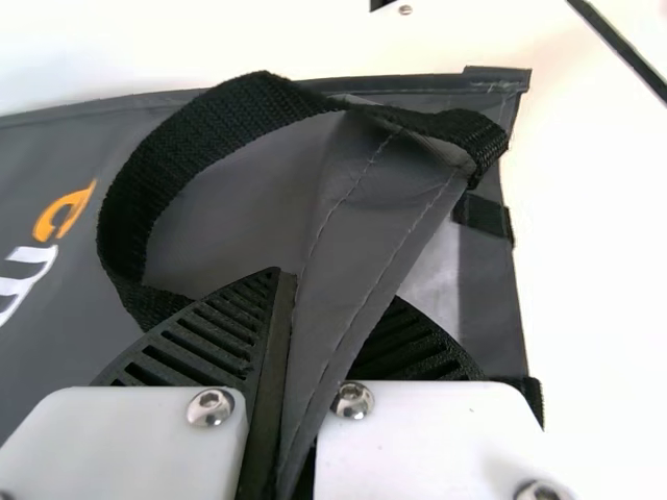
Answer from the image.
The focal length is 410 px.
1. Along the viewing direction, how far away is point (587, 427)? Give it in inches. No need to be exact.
~12 in
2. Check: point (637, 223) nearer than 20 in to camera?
yes
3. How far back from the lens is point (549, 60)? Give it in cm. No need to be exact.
~44 cm
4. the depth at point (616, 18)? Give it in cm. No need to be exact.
~45 cm
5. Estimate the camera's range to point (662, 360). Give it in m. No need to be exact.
~0.33 m
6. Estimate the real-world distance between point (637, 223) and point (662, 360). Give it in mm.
~126 mm
